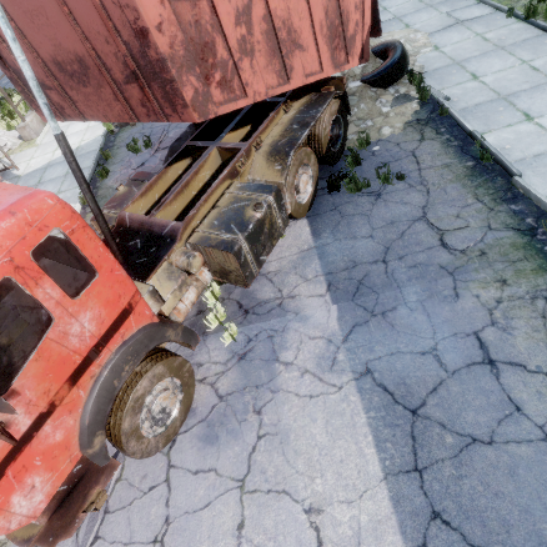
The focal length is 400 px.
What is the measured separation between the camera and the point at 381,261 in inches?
255

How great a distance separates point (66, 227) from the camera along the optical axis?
3223mm

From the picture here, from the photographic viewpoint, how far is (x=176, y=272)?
536 cm

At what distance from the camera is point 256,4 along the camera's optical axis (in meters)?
4.60

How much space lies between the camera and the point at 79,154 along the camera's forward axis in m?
12.1

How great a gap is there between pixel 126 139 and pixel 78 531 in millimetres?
10382

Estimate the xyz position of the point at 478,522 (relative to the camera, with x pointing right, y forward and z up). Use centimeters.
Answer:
(191, 426, -233)

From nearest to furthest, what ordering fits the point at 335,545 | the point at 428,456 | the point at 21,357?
the point at 21,357, the point at 335,545, the point at 428,456

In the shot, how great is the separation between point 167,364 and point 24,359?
1.67m

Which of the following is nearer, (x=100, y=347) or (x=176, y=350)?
(x=100, y=347)

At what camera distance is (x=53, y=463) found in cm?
366

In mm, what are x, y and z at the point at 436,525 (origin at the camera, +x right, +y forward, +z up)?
(1545, 4312, -2411)

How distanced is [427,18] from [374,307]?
409 inches

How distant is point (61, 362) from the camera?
11.4 ft

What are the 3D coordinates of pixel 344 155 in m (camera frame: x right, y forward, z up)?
(1.37, 7.97, 2.39)

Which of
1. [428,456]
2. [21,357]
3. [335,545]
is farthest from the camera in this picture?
[428,456]

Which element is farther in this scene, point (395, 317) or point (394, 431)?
point (395, 317)

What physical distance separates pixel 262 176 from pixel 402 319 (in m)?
3.05

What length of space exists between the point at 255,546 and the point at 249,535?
12cm

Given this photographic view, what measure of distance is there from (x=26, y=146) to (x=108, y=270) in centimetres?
1363

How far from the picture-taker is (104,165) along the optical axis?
36.5ft

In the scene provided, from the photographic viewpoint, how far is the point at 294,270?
22.3 ft

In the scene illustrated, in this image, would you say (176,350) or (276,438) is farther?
(176,350)
